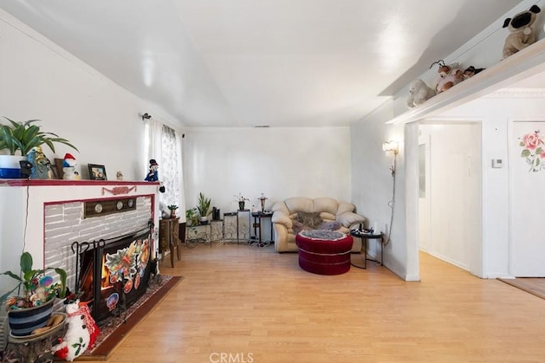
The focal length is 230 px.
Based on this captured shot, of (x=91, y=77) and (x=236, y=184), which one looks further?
(x=236, y=184)

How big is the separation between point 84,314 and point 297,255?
3293 mm

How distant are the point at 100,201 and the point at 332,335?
2.52 meters

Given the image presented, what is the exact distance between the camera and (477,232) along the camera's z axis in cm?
323

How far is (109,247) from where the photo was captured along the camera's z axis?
2.24 m

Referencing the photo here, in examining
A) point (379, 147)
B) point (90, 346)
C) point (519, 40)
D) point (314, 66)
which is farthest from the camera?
point (379, 147)

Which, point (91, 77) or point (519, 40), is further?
point (91, 77)

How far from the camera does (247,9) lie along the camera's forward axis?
1.66 m

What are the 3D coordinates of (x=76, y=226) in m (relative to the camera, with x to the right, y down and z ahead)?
(-1.70, 0.39, 2.02)

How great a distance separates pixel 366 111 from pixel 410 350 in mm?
3605

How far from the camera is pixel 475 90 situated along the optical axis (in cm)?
201

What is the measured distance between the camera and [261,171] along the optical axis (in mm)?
5517

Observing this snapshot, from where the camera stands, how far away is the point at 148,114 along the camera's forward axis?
3.78 m

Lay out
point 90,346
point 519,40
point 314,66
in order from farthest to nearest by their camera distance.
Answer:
1. point 314,66
2. point 90,346
3. point 519,40

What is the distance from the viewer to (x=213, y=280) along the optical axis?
3243mm

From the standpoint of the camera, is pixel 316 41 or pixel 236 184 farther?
pixel 236 184

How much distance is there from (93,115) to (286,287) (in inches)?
122

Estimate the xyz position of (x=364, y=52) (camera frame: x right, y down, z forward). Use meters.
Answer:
(0.89, -1.25, 2.23)

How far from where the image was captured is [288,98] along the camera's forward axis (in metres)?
3.52

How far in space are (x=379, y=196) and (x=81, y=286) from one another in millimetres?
4070

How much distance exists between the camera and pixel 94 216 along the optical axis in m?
2.22

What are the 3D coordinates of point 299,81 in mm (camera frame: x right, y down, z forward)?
(341, -1259, 2911)

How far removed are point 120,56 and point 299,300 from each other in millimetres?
3234
